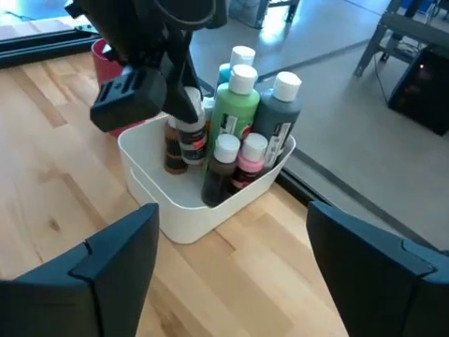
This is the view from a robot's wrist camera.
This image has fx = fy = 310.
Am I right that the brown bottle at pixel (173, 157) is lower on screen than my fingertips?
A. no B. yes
A. no
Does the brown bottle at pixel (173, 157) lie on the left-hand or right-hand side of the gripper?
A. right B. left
B. left
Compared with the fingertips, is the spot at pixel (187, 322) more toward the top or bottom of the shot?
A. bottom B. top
A. bottom
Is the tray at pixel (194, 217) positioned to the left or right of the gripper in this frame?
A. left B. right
A. left
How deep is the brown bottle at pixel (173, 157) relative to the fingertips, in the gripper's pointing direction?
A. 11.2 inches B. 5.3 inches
A. 11.2 inches
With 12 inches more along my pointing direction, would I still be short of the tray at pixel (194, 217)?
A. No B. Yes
A. No
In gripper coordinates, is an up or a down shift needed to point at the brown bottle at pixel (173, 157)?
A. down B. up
A. down
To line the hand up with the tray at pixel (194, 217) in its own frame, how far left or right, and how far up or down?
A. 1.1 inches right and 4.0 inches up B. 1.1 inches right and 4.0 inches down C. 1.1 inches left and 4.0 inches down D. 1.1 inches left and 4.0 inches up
C. 1.1 inches left and 4.0 inches down
